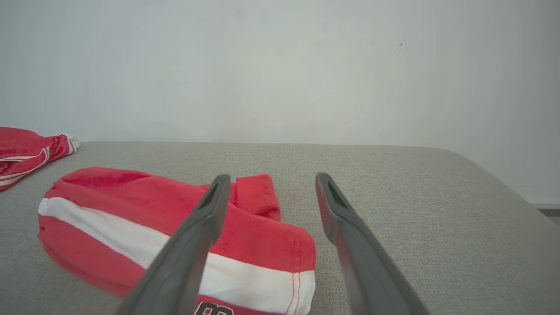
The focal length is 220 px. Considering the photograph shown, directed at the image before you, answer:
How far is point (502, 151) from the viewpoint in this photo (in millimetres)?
608

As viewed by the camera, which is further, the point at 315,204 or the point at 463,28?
the point at 463,28

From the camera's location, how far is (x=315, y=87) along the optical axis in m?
0.581

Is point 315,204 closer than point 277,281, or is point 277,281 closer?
point 277,281

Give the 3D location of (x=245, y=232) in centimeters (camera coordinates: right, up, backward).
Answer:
(-3.2, -5.3, -19.3)

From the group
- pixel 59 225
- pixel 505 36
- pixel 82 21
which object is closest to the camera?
pixel 59 225

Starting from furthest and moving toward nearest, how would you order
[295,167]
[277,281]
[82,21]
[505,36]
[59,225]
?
1. [82,21]
2. [505,36]
3. [295,167]
4. [59,225]
5. [277,281]

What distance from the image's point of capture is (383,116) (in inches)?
23.64

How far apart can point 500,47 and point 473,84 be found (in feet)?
0.319

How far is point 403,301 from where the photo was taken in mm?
53

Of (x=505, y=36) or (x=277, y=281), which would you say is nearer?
(x=277, y=281)

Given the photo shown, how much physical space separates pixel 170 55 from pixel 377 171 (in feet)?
1.994

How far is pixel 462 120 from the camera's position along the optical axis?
22.90 inches

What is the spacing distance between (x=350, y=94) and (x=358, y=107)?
45 millimetres

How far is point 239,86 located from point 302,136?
23.1cm

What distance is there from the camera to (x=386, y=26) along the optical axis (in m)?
0.498

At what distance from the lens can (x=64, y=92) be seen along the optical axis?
0.652m

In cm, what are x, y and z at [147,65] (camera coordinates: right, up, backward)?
(-38.0, 31.1, -59.2)

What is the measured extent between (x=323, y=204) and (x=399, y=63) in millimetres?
600

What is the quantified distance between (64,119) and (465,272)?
3.602 ft

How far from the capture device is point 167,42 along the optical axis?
0.559m

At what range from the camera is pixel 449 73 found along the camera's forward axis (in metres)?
0.530

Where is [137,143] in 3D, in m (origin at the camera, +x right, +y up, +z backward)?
(-0.341, 0.073, -0.496)
